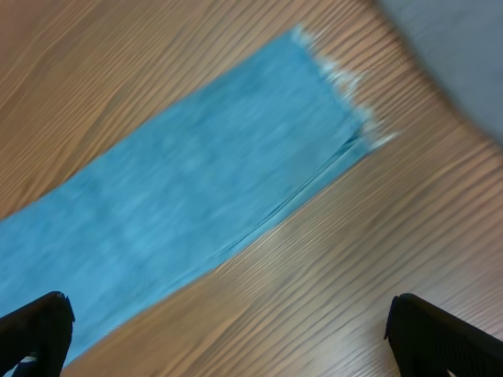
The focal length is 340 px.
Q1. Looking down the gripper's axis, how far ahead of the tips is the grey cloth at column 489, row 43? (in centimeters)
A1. 24.0 centimeters

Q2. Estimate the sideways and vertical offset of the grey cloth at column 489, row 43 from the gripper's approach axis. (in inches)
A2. 8.6 inches right, 2.5 inches up

